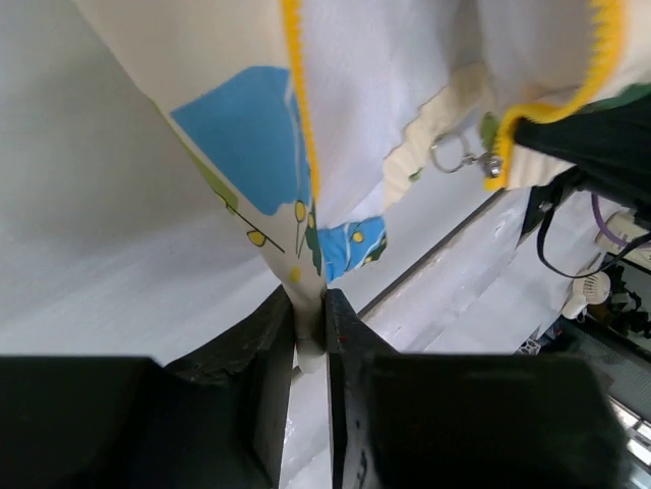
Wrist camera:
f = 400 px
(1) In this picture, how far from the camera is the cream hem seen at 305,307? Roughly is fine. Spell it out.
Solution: thirteen centimetres
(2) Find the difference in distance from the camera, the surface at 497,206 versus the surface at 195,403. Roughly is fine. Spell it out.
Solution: twenty-eight centimetres
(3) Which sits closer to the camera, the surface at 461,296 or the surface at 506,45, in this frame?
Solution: the surface at 506,45
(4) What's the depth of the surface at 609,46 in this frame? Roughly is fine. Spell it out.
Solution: twelve centimetres
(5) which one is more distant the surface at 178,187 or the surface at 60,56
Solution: the surface at 178,187
